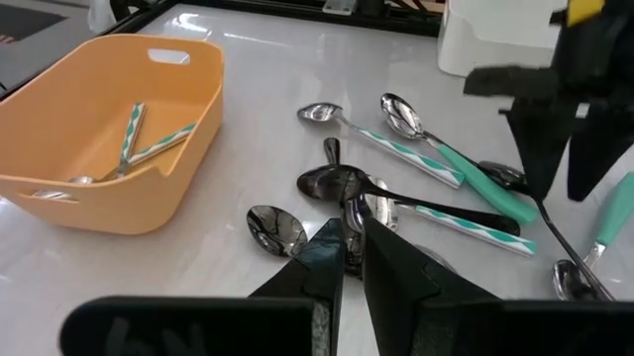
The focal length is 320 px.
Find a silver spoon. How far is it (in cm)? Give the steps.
Location: (275, 228)
Edges: (262, 246), (288, 212)
Apparent size = √((288 - 262)² + (246 - 212)²) = 43 px
Actual size ≈ 3.6 cm
Distance = focal length · actual size / apparent size = 320 · 3.6 / 43 = 26.8 cm
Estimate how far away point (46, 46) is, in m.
2.146
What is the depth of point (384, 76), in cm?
45.7
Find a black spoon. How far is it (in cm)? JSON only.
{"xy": [333, 183], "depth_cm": 29.8}
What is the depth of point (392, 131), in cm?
37.5
